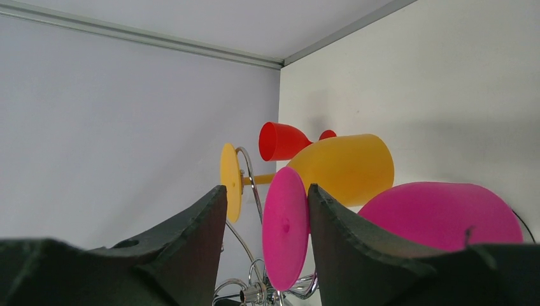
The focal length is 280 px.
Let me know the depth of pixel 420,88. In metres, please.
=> 0.459 m
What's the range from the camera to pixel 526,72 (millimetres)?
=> 336 mm
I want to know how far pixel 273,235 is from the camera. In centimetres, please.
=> 18.2 cm
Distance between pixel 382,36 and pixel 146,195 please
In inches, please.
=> 27.3 in
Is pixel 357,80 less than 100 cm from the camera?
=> yes
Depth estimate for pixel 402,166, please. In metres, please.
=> 0.484 m
